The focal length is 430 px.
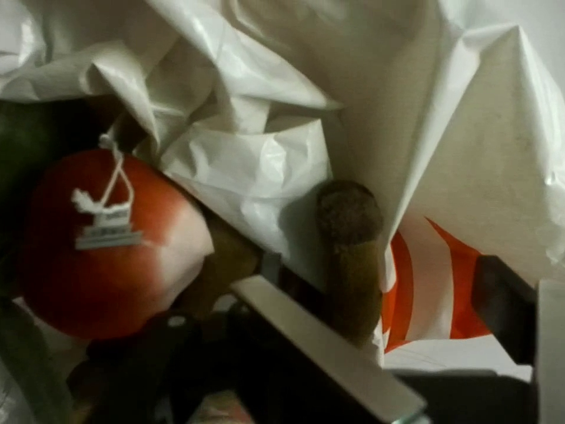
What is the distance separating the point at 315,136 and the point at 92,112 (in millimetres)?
93

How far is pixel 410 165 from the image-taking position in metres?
0.148

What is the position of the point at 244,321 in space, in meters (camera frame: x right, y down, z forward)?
(-0.010, 0.029, 0.113)

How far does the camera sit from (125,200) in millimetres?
148

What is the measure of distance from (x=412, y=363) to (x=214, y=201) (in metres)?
0.195

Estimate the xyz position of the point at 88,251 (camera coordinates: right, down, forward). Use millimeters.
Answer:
(-65, 13, 147)

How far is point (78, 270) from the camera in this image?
14.8 centimetres

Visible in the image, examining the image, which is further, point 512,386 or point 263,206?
point 263,206

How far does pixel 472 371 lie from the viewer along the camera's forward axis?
0.096 metres

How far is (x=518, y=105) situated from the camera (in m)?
0.138

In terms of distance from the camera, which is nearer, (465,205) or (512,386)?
(512,386)

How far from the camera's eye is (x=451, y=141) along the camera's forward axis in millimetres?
157

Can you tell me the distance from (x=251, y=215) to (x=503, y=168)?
9.3cm

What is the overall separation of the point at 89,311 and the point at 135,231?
32 millimetres

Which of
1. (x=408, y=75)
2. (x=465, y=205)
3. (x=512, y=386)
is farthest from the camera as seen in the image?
(x=465, y=205)

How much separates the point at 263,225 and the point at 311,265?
25mm

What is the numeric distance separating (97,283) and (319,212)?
81 mm

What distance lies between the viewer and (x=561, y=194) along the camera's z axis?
14.7 cm

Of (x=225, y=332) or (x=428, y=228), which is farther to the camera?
(x=428, y=228)

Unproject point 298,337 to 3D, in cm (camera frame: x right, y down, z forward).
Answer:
(0.4, 2.8, 9.7)

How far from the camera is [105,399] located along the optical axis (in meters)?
0.084

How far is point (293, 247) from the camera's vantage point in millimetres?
166

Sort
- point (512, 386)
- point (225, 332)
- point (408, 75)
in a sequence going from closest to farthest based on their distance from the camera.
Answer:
point (512, 386) → point (225, 332) → point (408, 75)
